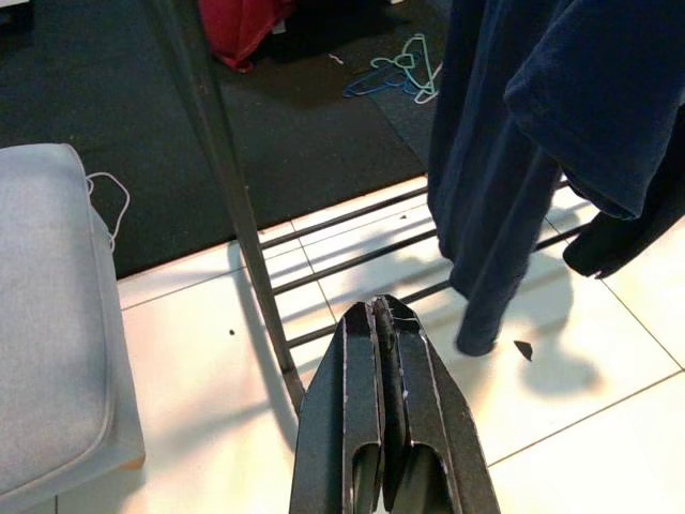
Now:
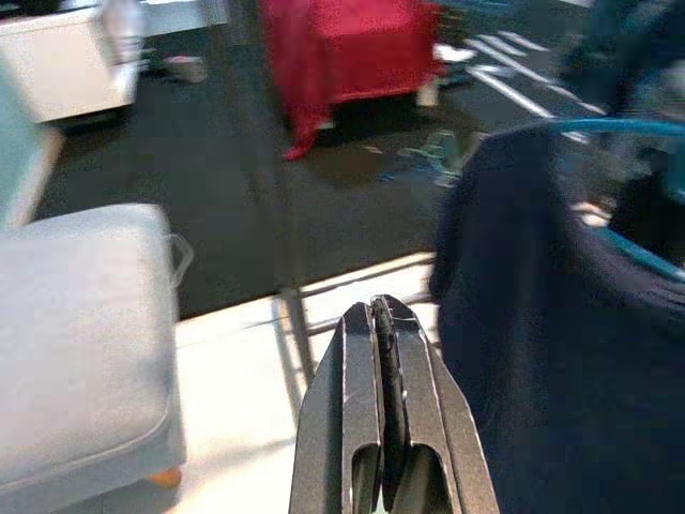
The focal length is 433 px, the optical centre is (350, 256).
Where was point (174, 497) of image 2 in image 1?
[141, 477]
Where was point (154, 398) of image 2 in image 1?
[89, 410]
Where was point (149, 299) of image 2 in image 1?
[69, 276]
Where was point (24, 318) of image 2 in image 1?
out of view
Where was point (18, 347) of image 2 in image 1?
out of view
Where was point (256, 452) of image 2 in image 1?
[226, 423]
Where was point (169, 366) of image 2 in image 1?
[108, 359]
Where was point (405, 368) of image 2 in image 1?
on the gripper
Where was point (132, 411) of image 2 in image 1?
[59, 432]
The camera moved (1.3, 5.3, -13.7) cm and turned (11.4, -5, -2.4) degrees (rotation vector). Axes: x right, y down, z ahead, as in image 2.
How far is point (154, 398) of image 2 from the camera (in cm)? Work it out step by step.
In image 1: (89, 410)
Lens distortion: small
Without the rotation = (89, 410) rotated by (-11.4, 5, 2.4) degrees = (109, 494)
Disparity in y = 494 - 398 = 96 px
Pixels from centre = 494 - 256 = 238 px
Depth = (focal length × move down - pixels from centre × move ahead) / disparity = (433 × 5.3 - 238 × (-13.7)) / 96 = (2294.9 - (-3260.6)) / 96 = 5555.5 / 96 = 57.9 cm
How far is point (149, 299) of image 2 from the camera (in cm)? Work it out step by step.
In image 1: (69, 276)
Lens distortion: small
Without the rotation = (69, 276) rotated by (-11.4, 5, 2.4) degrees = (111, 350)
Disparity in y = 350 - 299 = 51 px
Pixels from centre = 350 - 256 = 94 px
Depth = (focal length × move down - pixels from centre × move ahead) / disparity = (433 × 5.3 - 94 × (-13.7)) / 51 = (2294.9 - (-1287.8)) / 51 = 3582.7 / 51 = 70.2 cm
